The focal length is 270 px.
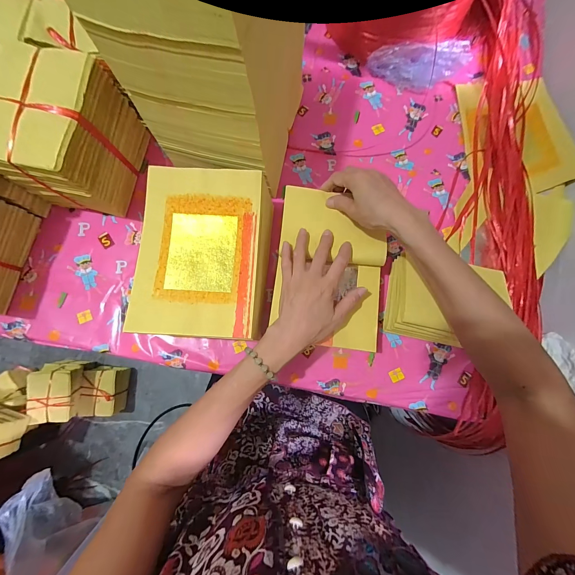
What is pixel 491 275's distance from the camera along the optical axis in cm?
41.2

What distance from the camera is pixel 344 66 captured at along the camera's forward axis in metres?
0.526

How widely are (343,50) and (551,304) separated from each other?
0.586 metres

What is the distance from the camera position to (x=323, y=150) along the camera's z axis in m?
0.492

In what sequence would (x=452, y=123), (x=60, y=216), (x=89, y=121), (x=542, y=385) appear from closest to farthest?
(x=542, y=385), (x=89, y=121), (x=60, y=216), (x=452, y=123)

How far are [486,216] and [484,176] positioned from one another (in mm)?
72

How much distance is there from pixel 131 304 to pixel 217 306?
0.110m

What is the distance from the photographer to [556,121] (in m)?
0.473

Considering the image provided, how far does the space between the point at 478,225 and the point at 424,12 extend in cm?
37.3

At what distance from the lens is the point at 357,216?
1.195 feet

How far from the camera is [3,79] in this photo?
1.170 feet

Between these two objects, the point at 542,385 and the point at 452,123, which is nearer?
the point at 542,385

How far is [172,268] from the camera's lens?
36.6 centimetres

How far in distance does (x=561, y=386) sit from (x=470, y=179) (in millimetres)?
370

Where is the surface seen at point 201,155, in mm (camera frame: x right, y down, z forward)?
(-128, -195, 403)

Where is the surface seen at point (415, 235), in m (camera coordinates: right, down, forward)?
(0.148, -0.061, 0.315)

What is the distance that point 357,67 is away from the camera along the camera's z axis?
52.4 cm

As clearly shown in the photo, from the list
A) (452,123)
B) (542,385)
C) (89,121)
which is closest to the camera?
(542,385)

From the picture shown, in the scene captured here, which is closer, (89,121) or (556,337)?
(89,121)

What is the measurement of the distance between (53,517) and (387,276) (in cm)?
101.6

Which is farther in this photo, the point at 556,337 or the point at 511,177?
the point at 511,177

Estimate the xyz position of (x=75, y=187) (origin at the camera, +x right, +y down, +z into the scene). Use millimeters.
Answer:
(-279, -131, 358)

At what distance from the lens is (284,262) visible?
37.9 cm
